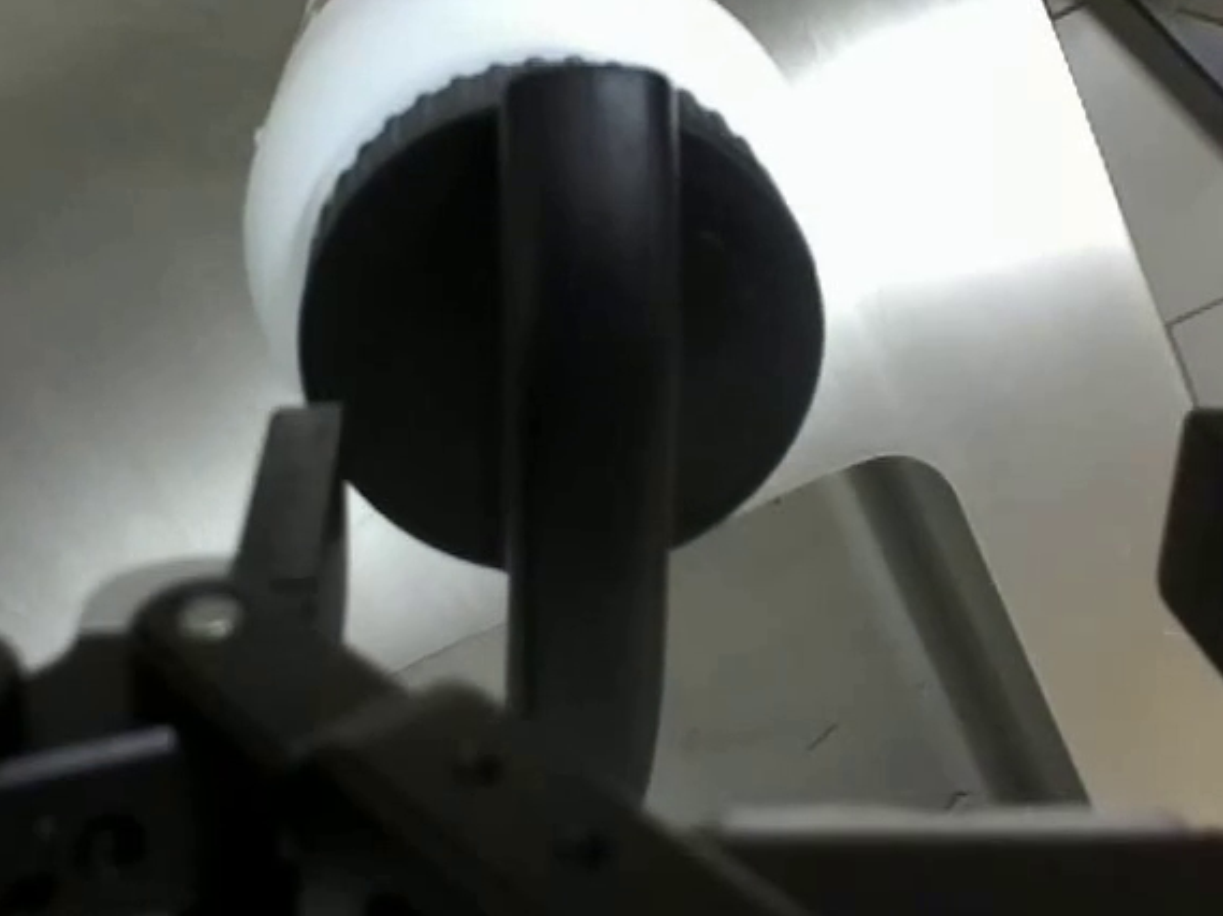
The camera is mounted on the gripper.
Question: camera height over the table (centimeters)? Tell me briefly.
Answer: The camera is at 42.7 cm.

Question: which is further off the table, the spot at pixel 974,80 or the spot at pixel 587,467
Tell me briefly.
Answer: It's the spot at pixel 587,467.

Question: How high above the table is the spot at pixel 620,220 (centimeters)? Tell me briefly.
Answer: It's 28.6 cm up.

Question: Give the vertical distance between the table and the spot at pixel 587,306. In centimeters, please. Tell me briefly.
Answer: It's 28.7 cm up.

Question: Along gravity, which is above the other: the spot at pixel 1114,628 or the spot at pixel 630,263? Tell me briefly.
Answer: The spot at pixel 630,263 is higher.

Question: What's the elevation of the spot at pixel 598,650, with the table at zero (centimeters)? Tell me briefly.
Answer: It's 28.8 cm up.

